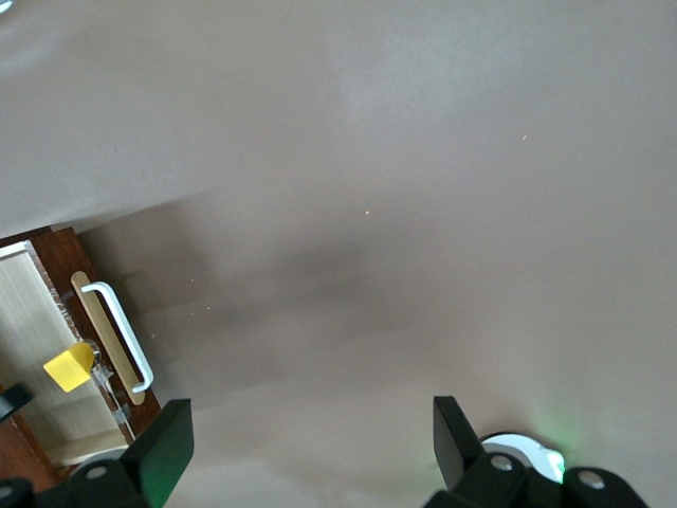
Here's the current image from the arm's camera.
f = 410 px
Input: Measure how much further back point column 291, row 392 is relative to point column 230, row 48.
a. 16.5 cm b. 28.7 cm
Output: a
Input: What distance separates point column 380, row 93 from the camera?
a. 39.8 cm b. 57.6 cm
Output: b
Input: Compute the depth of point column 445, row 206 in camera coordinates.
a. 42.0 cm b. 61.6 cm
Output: b
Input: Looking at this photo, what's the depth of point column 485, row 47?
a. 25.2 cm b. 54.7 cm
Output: b
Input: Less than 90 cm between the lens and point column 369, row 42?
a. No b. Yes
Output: b
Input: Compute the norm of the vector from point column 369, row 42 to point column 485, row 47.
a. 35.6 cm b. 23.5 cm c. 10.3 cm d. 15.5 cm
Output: d
